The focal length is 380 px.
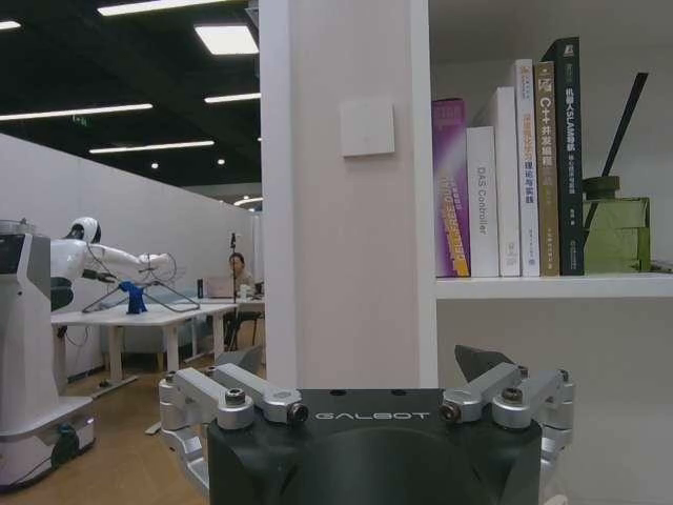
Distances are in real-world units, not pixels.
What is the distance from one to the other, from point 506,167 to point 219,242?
5.856m

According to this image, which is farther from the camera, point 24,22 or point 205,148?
point 205,148

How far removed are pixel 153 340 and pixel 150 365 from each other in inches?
12.30

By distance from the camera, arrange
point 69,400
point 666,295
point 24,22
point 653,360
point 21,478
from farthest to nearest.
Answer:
point 24,22, point 69,400, point 21,478, point 653,360, point 666,295

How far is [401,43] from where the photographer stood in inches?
25.49

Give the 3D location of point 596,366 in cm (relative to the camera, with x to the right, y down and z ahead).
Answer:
(43.7, 19.1, 60.7)

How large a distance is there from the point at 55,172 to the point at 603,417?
433.5 centimetres

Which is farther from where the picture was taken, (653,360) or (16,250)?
(16,250)

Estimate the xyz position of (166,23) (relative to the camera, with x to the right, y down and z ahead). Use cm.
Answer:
(-189.5, -266.8, 450.1)

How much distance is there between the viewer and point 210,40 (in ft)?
14.455

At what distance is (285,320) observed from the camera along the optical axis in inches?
26.32

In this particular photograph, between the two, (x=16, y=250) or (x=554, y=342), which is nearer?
(x=554, y=342)

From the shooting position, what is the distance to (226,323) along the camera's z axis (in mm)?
4043

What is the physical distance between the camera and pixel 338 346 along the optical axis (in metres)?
0.668

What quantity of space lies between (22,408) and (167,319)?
945 mm

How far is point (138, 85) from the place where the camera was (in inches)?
208.63

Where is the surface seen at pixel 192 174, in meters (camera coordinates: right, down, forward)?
(-2.128, -1.182, 6.071)

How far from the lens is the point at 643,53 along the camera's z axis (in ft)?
1.912

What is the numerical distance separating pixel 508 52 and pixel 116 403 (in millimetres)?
3477

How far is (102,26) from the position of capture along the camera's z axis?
4.128 meters

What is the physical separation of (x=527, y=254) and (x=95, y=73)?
6.513 metres

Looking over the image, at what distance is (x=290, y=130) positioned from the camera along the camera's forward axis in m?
0.671

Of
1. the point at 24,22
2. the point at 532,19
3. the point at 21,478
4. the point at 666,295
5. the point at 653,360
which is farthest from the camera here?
the point at 24,22
